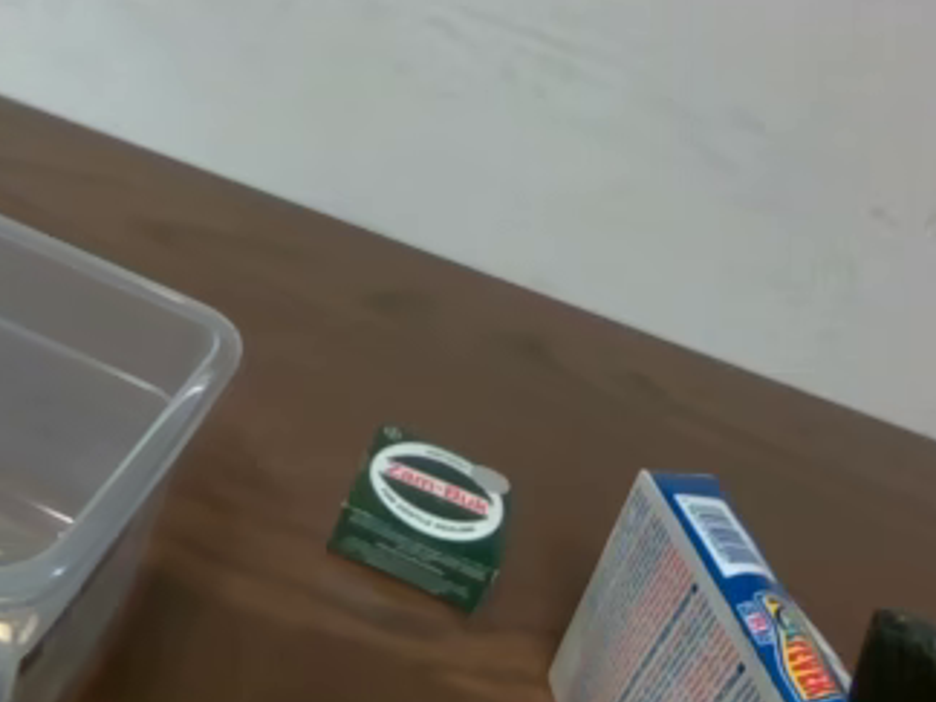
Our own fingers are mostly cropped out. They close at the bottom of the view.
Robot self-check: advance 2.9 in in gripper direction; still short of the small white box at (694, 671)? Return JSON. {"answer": true}
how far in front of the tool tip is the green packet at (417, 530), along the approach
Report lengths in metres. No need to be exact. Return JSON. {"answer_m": 0.22}
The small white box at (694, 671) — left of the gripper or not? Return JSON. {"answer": false}
